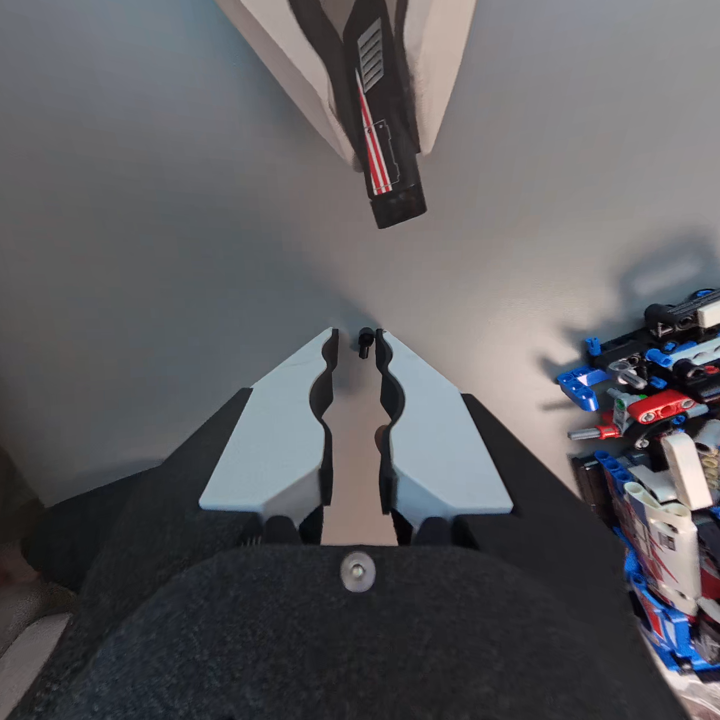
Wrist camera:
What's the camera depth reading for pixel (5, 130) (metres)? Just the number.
0.119

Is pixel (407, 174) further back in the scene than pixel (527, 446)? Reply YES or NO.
NO

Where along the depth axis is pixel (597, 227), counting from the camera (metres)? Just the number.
0.131

